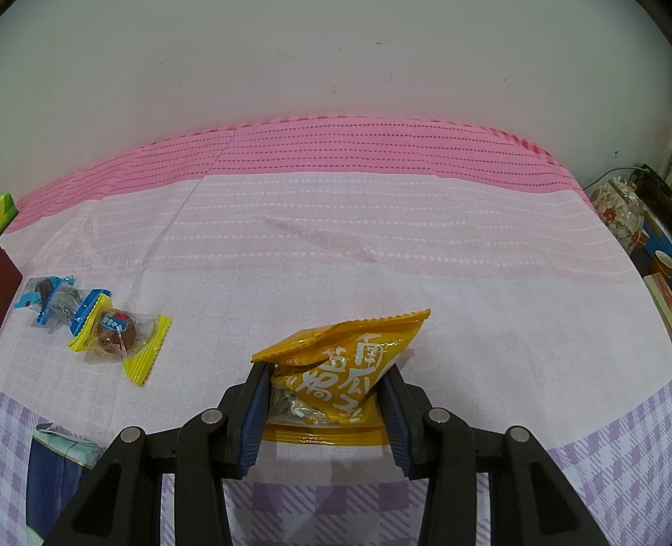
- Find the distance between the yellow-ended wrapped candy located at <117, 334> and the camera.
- 0.113 metres
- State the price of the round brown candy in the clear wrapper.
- Can't tell from the photo.
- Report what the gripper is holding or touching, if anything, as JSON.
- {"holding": "yellow packet with white lettering"}
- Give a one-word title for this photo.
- Snacks
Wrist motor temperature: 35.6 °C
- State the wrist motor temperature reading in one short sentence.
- The wrist motor temperature is 35.6 °C.
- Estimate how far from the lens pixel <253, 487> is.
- 0.085 metres
